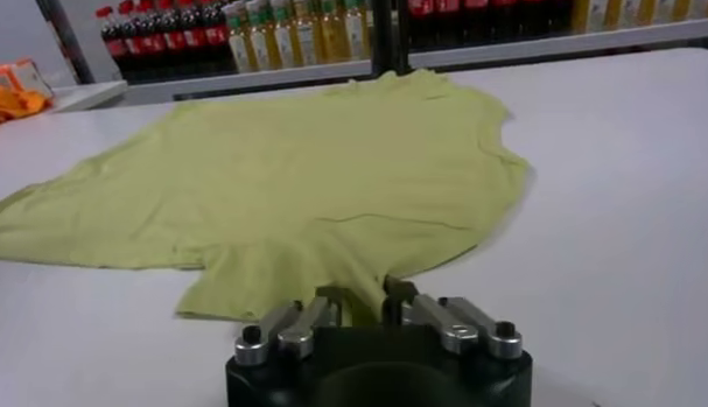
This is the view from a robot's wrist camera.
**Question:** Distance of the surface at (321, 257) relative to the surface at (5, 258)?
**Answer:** 299 mm.

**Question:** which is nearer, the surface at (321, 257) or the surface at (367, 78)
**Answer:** The surface at (321, 257).

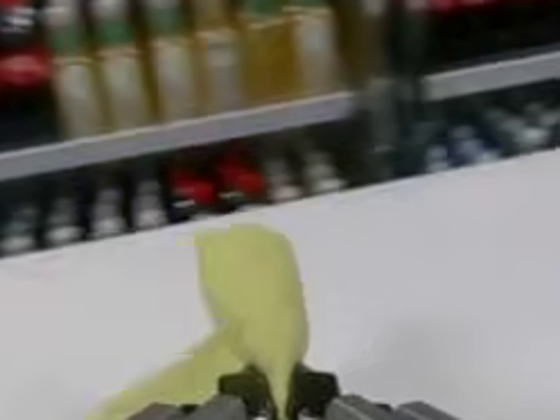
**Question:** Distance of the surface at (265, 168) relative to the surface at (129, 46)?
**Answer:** 338 mm.

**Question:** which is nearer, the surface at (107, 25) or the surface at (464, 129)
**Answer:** The surface at (107, 25).

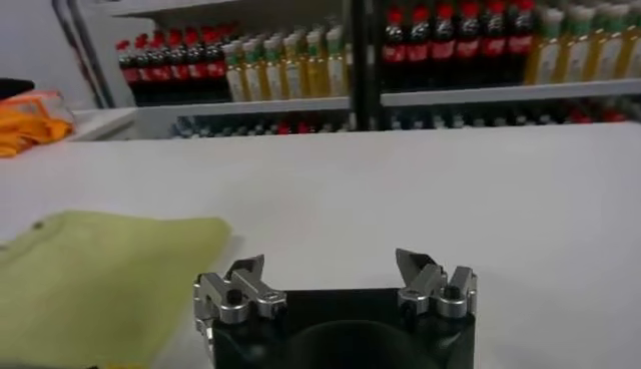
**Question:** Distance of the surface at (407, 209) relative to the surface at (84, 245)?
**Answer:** 406 mm.

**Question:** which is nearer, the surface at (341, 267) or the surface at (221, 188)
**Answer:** The surface at (341, 267).

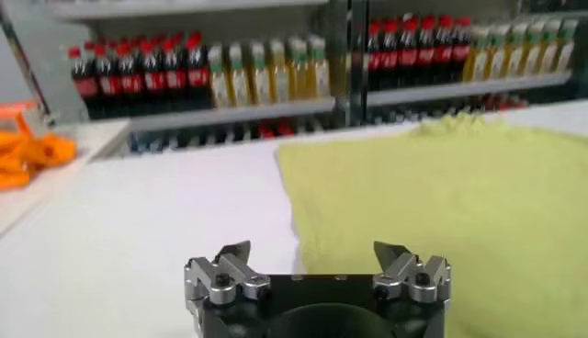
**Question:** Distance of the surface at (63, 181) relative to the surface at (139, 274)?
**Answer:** 248 mm.

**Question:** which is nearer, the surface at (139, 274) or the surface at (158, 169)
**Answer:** The surface at (139, 274).

